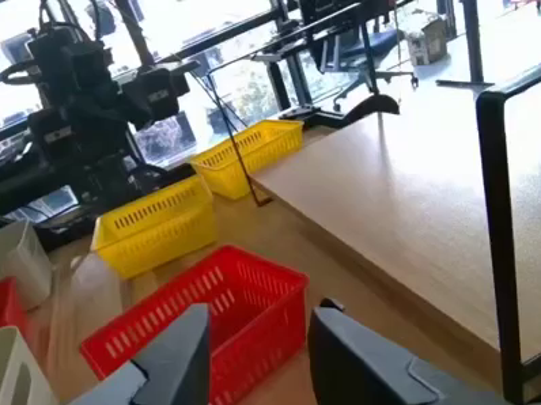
fingertips—the red basket at pixel 253,291 distance?
=> 0.261 meters
How long is a straight line from the fingertips to the yellow basket at pixel 162,226?
=> 0.419 meters
